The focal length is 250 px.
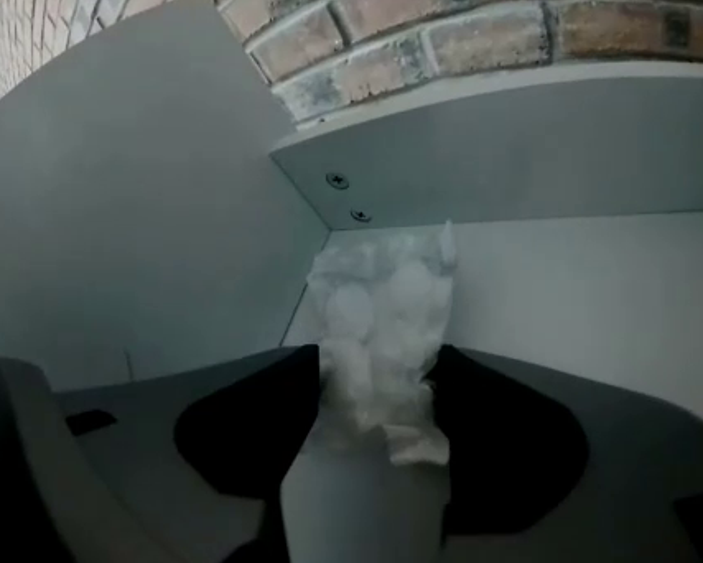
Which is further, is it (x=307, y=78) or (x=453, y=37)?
(x=307, y=78)

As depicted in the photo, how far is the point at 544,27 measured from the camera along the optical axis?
102 mm

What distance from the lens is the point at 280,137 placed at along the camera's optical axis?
0.14 m

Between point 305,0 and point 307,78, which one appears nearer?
point 305,0

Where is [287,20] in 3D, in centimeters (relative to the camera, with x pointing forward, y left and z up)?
(16.4, 7.4, 25.7)

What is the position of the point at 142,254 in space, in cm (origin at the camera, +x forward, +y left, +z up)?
(10.0, 9.8, 0.8)

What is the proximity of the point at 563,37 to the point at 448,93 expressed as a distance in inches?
7.48

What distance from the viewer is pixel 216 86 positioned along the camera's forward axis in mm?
103

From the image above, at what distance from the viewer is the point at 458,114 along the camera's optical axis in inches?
3.10

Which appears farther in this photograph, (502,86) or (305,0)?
(305,0)

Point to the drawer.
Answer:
[555, 153]

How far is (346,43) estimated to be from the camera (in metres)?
0.17

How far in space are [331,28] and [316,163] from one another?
0.18 m

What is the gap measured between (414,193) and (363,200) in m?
0.03

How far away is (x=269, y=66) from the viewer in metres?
0.22

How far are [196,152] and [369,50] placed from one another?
19.8cm

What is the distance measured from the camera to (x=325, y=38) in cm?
17.5

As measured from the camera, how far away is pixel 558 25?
3.71 inches
